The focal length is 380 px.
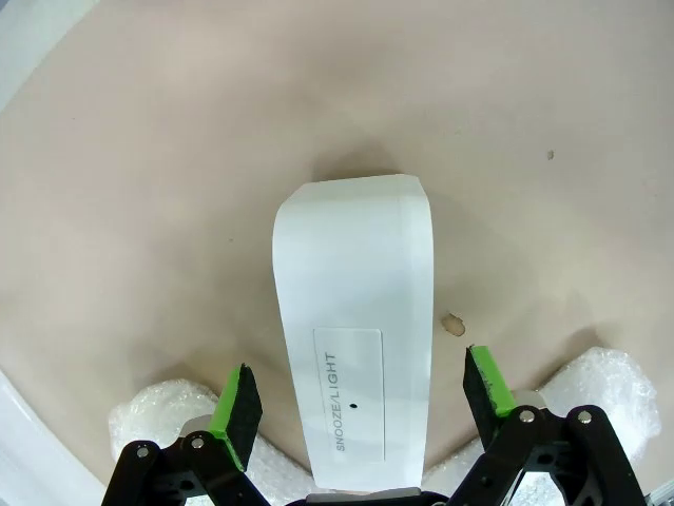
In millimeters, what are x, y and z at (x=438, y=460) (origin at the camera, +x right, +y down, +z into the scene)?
(71, 144, 232)

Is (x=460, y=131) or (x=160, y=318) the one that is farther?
(x=160, y=318)

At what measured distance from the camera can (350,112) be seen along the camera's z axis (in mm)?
158

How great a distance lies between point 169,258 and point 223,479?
0.450ft

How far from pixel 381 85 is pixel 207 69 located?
7.9cm

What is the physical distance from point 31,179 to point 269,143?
0.160m

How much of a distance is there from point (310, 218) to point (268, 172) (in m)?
0.070

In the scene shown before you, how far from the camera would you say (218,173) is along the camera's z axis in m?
0.172

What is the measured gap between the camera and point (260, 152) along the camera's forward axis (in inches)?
6.60

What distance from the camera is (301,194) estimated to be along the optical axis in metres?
0.126

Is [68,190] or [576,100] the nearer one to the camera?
[576,100]

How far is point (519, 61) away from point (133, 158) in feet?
0.628

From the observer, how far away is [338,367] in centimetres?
12.0

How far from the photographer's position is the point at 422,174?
166 mm

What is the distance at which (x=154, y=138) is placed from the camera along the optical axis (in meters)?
0.168

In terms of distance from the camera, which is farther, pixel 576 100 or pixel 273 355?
pixel 273 355

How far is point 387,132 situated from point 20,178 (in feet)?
0.736

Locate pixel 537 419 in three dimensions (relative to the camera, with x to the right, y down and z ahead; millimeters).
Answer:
(56, 46, 89)

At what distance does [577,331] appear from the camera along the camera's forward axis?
18.8 cm

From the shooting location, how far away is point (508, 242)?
0.569ft

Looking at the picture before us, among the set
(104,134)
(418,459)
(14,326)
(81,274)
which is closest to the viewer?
(418,459)

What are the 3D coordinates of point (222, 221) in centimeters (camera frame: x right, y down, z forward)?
(-5.6, -1.5, 18.1)

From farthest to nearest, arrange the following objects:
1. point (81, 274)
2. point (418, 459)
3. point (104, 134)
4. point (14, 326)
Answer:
point (14, 326), point (81, 274), point (104, 134), point (418, 459)
